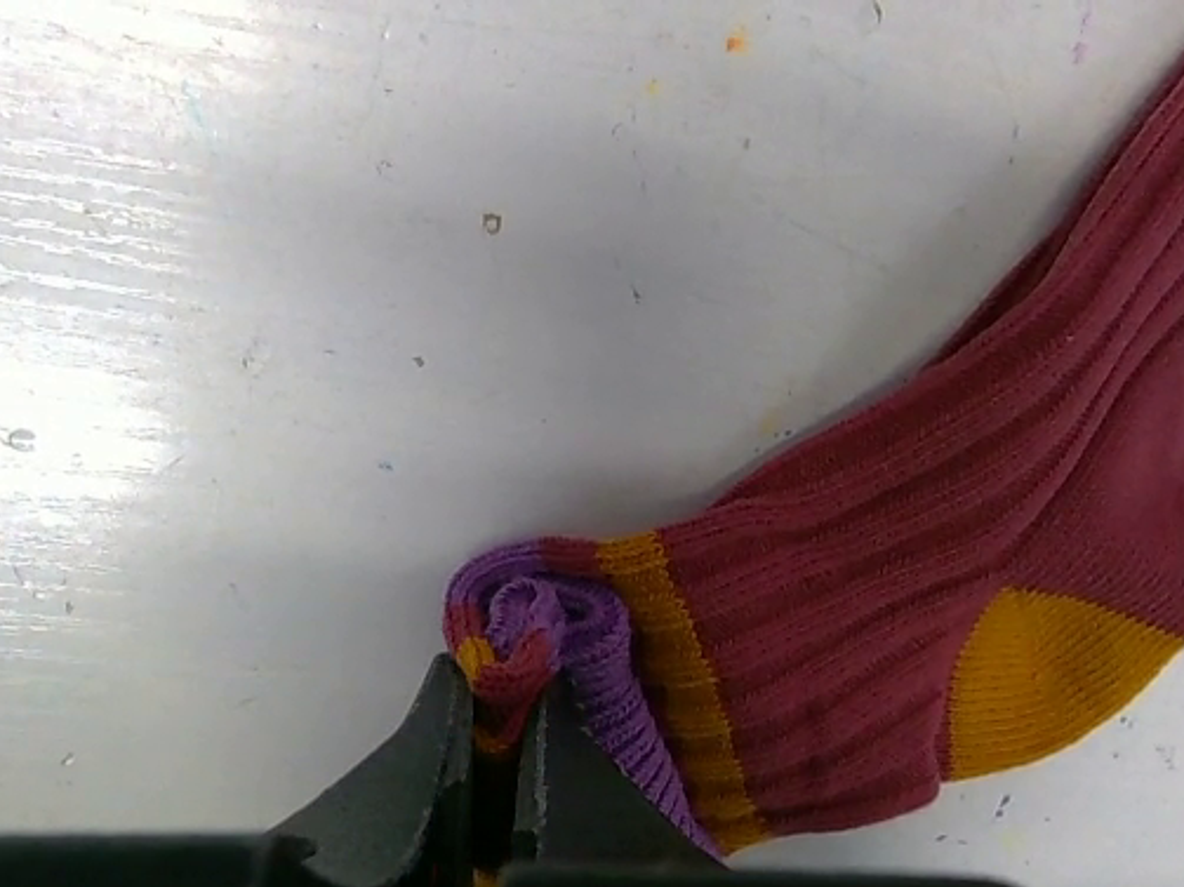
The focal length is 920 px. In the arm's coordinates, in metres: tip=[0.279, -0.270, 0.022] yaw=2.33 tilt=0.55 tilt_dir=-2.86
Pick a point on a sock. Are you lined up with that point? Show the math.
Sock: at (956, 577)
Spot straight below the gripper: (496, 641)
Offset right in the image ~ 0.082 m
Offset up in the image ~ 0.009 m
Image right, in the arm's axes = (cos(yaw), sin(yaw)) = (cos(2.33), sin(2.33)) = (-0.688, 0.725)
Image up, in the arm's axes = (-sin(yaw), cos(yaw)) = (-0.725, -0.688)
Move = offset right * image right + offset up * image up = 0.082 * (-0.688, 0.725) + 0.009 * (-0.725, -0.688) = (-0.063, 0.053) m
Goal = tip + move = (0.279, -0.270) + (-0.063, 0.053) = (0.216, -0.217) m
Length of the move = sqrt((-0.063)**2 + 0.053**2) = 0.082 m
Lined up (within 0.02 m)? 0.082 >= 0.02, so no
